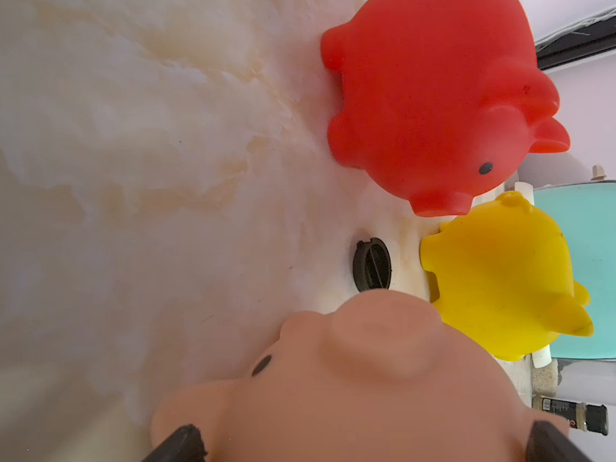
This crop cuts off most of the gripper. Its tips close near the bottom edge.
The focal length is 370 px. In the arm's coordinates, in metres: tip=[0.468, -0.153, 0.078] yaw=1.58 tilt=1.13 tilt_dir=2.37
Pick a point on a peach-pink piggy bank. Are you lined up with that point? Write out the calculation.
Peach-pink piggy bank: at (358, 435)
Spot straight below the gripper: (359, 446)
Error right in the image ~ -0.009 m
Error up in the image ~ 0.005 m
Image right, in the arm's axes = (cos(yaw), sin(yaw)) = (cos(1.58), sin(1.58)) = (-0.009, 1.000)
Image up, in the arm's axes = (-sin(yaw), cos(yaw)) = (-1.000, -0.009)
Move = error right * image right + error up * image up = -0.009 * (-0.009, 1.000) + 0.005 * (-1.000, -0.009) = (-0.005, -0.009) m
Goal = tip + move = (0.468, -0.153) + (-0.005, -0.009) = (0.463, -0.162) m
Distance to move = sqrt((-0.005)**2 + (-0.009)**2) = 0.010 m
Lined up (within 0.02 m)? 0.010 < 0.02, so yes
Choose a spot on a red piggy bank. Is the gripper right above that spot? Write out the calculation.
Red piggy bank: at (434, 87)
Spot straight below the gripper: (359, 446)
Error right in the image ~ 0.054 m
Error up in the image ~ 0.126 m
Image right, in the arm's axes = (cos(yaw), sin(yaw)) = (cos(1.58), sin(1.58)) = (-0.009, 1.000)
Image up, in the arm's axes = (-sin(yaw), cos(yaw)) = (-1.000, -0.009)
Move = error right * image right + error up * image up = 0.054 * (-0.009, 1.000) + 0.126 * (-1.000, -0.009) = (-0.126, 0.053) m
Goal = tip + move = (0.468, -0.153) + (-0.126, 0.053) = (0.342, -0.100) m
Distance to move = sqrt((-0.126)**2 + 0.053**2) = 0.137 m
Lined up (within 0.02 m)? 0.137 >= 0.02, so no
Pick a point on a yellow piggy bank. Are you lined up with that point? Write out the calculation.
Yellow piggy bank: at (502, 275)
Spot straight below the gripper: (359, 446)
Error right in the image ~ 0.186 m
Error up in the image ~ 0.062 m
Image right, in the arm's axes = (cos(yaw), sin(yaw)) = (cos(1.58), sin(1.58)) = (-0.009, 1.000)
Image up, in the arm's axes = (-sin(yaw), cos(yaw)) = (-1.000, -0.009)
Move = error right * image right + error up * image up = 0.186 * (-0.009, 1.000) + 0.062 * (-1.000, -0.009) = (-0.064, 0.185) m
Goal = tip + move = (0.468, -0.153) + (-0.064, 0.185) = (0.404, 0.032) m
Distance to move = sqrt((-0.064)**2 + 0.185**2) = 0.196 m
Lined up (within 0.02 m)? 0.196 >= 0.02, so no
